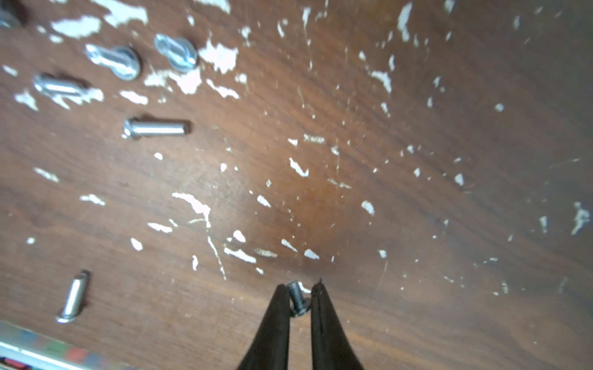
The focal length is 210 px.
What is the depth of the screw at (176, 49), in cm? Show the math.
True size ≈ 1.1 cm
Edge pixels: (167, 58), (187, 40)
Apparent size = sqrt((187 - 167)^2 + (58 - 40)^2) = 27 px
Depth = focal length * true size / apparent size = 210 * 1.1 / 27 = 8.6 cm
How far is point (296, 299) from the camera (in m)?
0.095
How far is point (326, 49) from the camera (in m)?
0.089
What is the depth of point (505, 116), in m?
0.099
